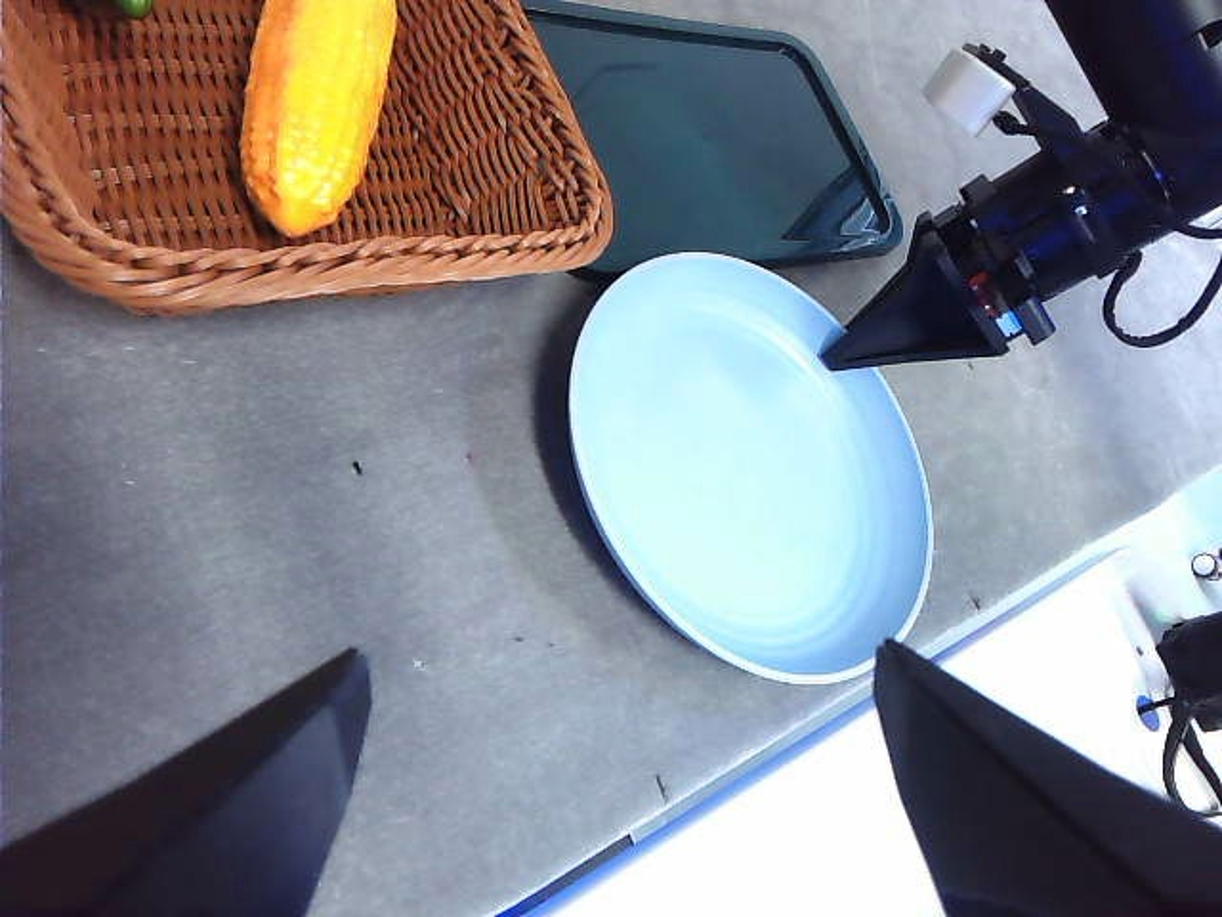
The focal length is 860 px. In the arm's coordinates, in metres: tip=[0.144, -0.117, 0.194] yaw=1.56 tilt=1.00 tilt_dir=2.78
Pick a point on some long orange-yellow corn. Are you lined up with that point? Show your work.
Long orange-yellow corn: pixel (317, 96)
Going straight down, the gripper lands at: (344, 841)
Offset right in the picture ≈ -0.060 m
Offset up in the picture ≈ 0.217 m
Picture right, in the arm's axes = (cos(yaw), sin(yaw)) = (cos(1.56), sin(1.56)) = (0.011, 1.000)
Picture up, in the arm's axes = (-sin(yaw), cos(yaw)) = (-1.000, 0.011)
Move = offset right · picture right + offset up · picture up = -0.060 · (0.011, 1.000) + 0.217 · (-1.000, 0.011) = (-0.218, -0.058) m
Goal = tip + move = (0.144, -0.117) + (-0.218, -0.058) = (-0.074, -0.175) m
Distance to move = √((-0.218)² + (-0.058)²) = 0.226 m
Lined up (within 0.02 m)? 0.226 ≥ 0.02, so no
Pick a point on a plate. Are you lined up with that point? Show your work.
Plate: pixel (745, 478)
Going straight down, the gripper lands at: (344, 841)
Offset right in the picture ≈ 0.156 m
Offset up in the picture ≈ 0.164 m
Picture right, in the arm's axes = (cos(yaw), sin(yaw)) = (cos(1.56), sin(1.56)) = (0.011, 1.000)
Picture up, in the arm's axes = (-sin(yaw), cos(yaw)) = (-1.000, 0.011)
Move = offset right · picture right + offset up · picture up = 0.156 · (0.011, 1.000) + 0.164 · (-1.000, 0.011) = (-0.162, 0.158) m
Goal = tip + move = (0.144, -0.117) + (-0.162, 0.158) = (-0.018, 0.041) m
Distance to move = √((-0.162)² + 0.158²) = 0.226 m
Lined up (within 0.02 m)? 0.226 ≥ 0.02, so no
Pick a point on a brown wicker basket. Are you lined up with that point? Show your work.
Brown wicker basket: pixel (480, 191)
Going straight down, the gripper lands at: (344, 841)
Offset right in the picture ≈ 0.007 m
Offset up in the picture ≈ 0.242 m
Picture right, in the arm's axes = (cos(yaw), sin(yaw)) = (cos(1.56), sin(1.56)) = (0.011, 1.000)
Picture up, in the arm's axes = (-sin(yaw), cos(yaw)) = (-1.000, 0.011)
Move = offset right · picture right + offset up · picture up = 0.007 · (0.011, 1.000) + 0.242 · (-1.000, 0.011) = (-0.242, 0.010) m
Goal = tip + move = (0.144, -0.117) + (-0.242, 0.010) = (-0.098, -0.107) m
Distance to move = √((-0.242)² + 0.010²) = 0.242 m
Lined up (within 0.02 m)? 0.242 ≥ 0.02, so no
